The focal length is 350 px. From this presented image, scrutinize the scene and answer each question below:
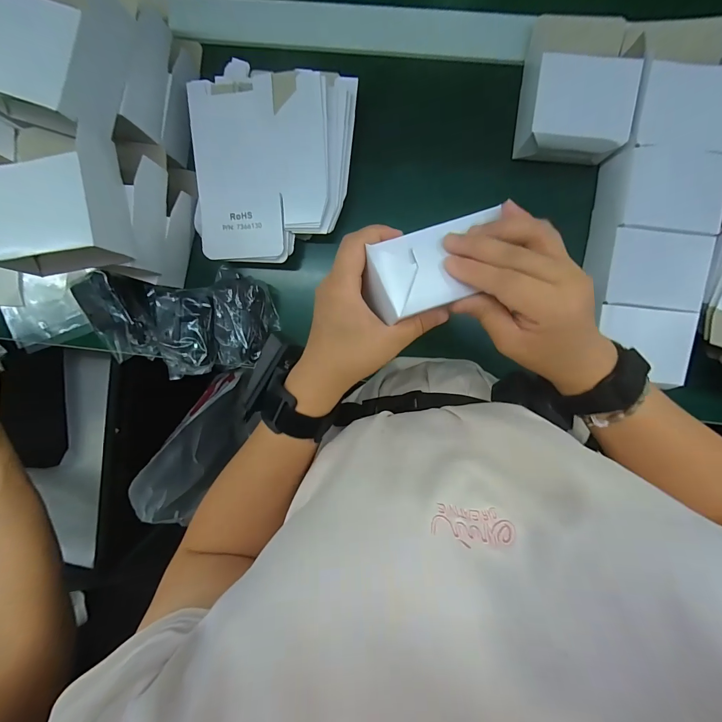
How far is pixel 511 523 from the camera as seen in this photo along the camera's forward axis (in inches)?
6.51

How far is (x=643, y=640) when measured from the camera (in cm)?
12.1

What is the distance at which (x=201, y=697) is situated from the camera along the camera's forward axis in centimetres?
12.6

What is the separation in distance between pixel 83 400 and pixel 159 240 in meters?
0.79

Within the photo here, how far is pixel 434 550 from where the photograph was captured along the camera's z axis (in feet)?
0.49

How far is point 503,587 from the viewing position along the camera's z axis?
0.14 metres

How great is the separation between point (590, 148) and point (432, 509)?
1.385 feet

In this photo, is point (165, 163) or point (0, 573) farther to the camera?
point (165, 163)

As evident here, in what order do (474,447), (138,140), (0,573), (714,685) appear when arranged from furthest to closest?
(138,140) → (0,573) → (474,447) → (714,685)

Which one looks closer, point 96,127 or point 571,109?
point 96,127

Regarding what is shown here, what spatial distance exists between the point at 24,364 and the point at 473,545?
3.461ft

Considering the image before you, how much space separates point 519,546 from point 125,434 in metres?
0.68

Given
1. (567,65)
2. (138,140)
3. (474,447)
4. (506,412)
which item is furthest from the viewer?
(567,65)

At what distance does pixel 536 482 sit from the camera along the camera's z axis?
0.589 ft

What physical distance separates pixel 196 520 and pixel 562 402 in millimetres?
308

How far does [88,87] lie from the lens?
0.30 m

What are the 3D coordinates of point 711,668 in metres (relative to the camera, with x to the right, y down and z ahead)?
(0.113, 0.099, 0.112)

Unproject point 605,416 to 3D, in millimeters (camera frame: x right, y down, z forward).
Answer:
(175, 40, 249)

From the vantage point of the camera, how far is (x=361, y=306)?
23.7cm

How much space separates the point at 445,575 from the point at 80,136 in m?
0.43

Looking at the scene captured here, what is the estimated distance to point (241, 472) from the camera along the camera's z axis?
28.8 cm

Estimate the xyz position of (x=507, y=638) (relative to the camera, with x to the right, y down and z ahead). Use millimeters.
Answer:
(54, 102, 127)

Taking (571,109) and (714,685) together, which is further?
(571,109)
